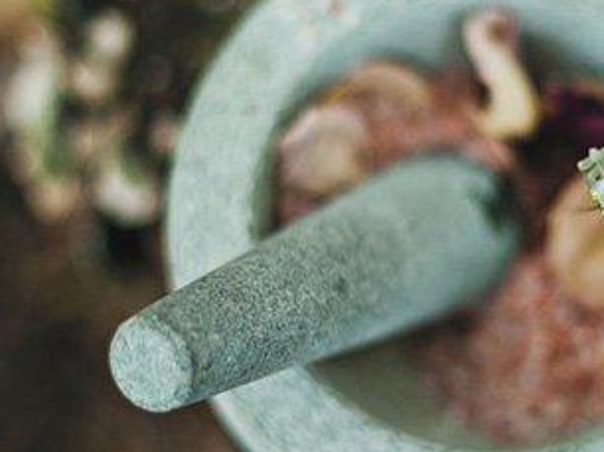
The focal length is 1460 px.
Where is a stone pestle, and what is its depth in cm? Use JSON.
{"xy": [324, 285], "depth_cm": 28.4}
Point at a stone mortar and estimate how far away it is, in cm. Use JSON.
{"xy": [374, 393], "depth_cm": 33.6}
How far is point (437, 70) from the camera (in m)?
0.355
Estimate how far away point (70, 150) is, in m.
0.447
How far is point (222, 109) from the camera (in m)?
0.327
